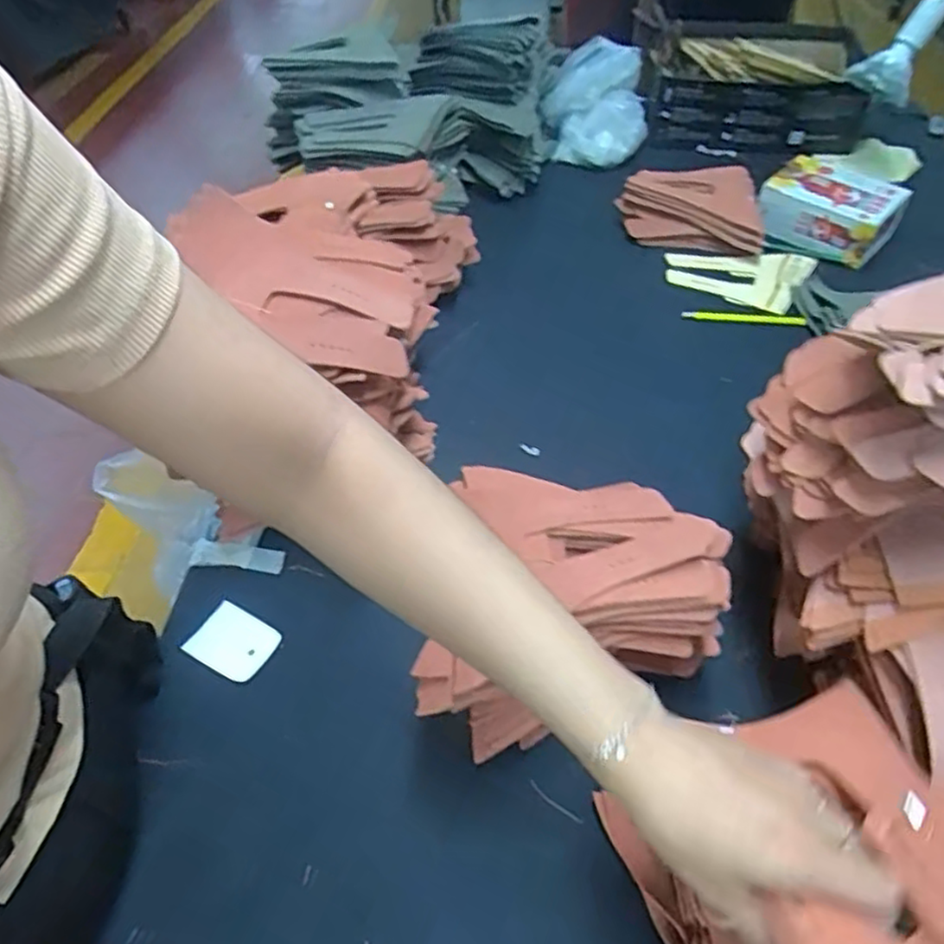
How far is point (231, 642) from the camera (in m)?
0.584
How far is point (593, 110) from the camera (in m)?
1.061
